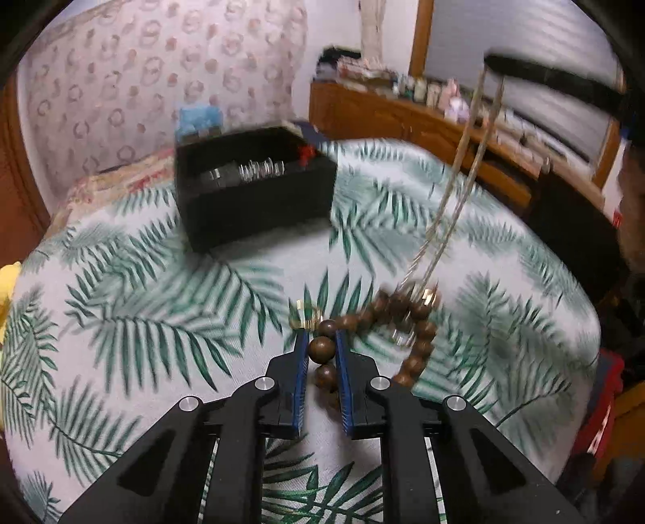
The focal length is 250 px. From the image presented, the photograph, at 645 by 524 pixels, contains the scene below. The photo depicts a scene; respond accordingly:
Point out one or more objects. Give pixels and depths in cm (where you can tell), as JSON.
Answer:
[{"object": "gold ring", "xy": [307, 317]}, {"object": "black jewelry box", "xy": [254, 186], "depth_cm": 16.5}, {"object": "brown wooden bead bracelet", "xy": [419, 331]}, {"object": "pearl necklace", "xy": [381, 306]}, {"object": "palm-leaf cloth", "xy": [161, 323], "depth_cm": 14.2}]

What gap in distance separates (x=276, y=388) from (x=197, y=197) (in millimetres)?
134

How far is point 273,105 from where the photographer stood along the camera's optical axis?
66.81 inches

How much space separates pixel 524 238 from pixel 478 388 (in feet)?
0.827

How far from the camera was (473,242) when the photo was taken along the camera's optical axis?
0.232 metres

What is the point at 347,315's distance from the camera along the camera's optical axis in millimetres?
151

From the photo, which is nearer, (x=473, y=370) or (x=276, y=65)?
(x=473, y=370)

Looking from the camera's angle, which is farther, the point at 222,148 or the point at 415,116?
the point at 415,116

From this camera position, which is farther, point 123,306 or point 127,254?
point 127,254

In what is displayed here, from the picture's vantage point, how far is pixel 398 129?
4.152 feet

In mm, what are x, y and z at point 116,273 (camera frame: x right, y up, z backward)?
(-181, 0, -162)

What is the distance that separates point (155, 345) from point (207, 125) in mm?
1961

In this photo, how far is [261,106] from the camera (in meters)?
1.655

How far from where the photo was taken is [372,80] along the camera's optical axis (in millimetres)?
1292

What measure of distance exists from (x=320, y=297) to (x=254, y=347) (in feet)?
0.187

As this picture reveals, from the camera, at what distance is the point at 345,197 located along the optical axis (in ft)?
0.836

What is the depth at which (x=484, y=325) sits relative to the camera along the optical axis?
16.5 centimetres

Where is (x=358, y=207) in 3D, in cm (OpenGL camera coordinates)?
(3.6, 6.8, -24.5)
